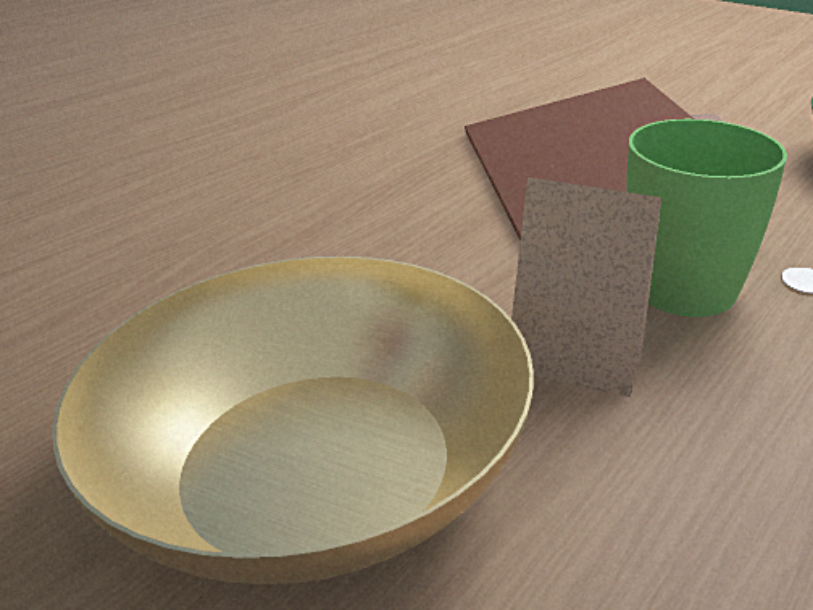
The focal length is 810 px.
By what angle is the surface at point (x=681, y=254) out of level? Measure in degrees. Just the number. 82
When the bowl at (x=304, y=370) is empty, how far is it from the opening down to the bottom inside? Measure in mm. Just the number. 35
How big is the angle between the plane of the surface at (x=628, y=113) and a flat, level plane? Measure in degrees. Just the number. 12
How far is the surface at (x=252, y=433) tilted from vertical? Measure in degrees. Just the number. 90
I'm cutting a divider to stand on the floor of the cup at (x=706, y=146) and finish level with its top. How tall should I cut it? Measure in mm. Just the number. 59
